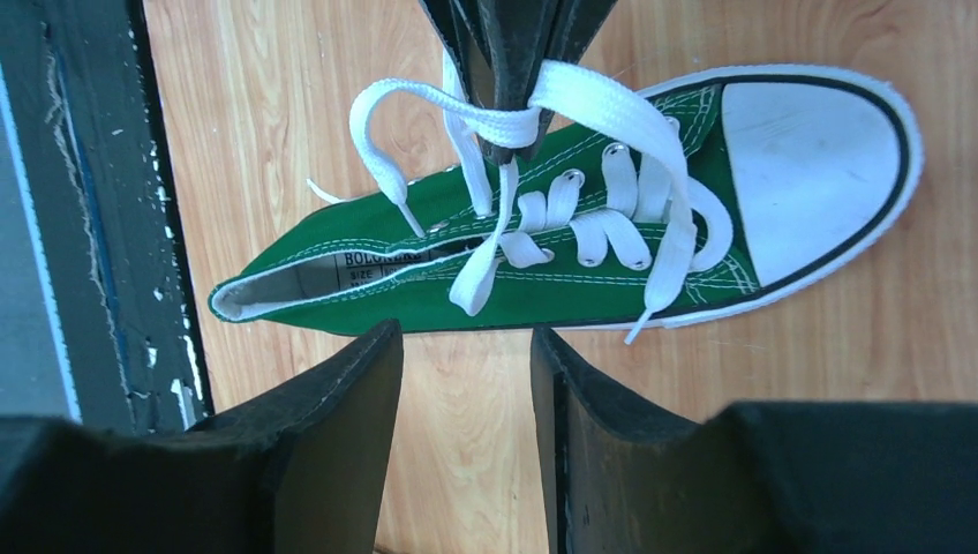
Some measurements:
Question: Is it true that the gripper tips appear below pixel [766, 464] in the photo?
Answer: no

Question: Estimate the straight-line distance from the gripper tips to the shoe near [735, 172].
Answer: 104 mm

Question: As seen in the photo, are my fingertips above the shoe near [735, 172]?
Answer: no

